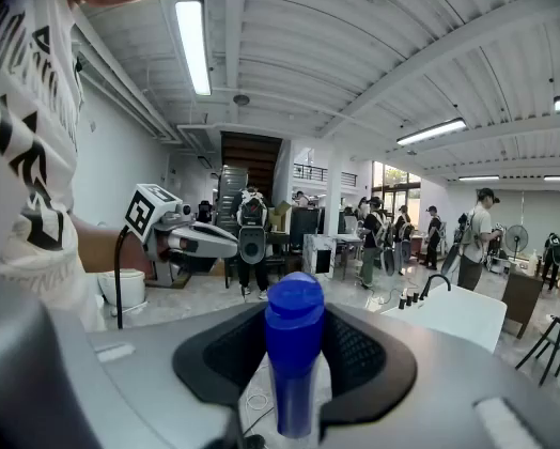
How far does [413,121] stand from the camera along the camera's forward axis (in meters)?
1.903

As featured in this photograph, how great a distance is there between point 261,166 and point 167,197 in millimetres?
3881

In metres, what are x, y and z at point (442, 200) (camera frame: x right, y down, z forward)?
(5.555, -0.866, 3.955)

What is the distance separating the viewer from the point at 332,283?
2.634 metres

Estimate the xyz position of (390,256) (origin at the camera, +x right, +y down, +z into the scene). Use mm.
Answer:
(1740, 501, 2189)

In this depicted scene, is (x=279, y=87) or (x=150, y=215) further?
(x=279, y=87)

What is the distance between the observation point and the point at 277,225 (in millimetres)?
2772

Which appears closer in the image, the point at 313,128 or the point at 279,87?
the point at 279,87

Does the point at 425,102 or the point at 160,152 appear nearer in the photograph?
the point at 425,102

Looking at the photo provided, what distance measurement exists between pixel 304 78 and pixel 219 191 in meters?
2.253

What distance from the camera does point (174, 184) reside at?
3.897 metres

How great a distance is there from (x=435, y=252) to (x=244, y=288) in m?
4.556

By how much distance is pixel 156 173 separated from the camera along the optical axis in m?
2.969

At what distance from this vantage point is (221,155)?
344.4 centimetres

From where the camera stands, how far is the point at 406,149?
2.783m

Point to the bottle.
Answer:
[295, 362]

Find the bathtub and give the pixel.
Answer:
(465, 320)

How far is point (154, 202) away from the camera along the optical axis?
0.213 metres

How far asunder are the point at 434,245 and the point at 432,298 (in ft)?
10.544
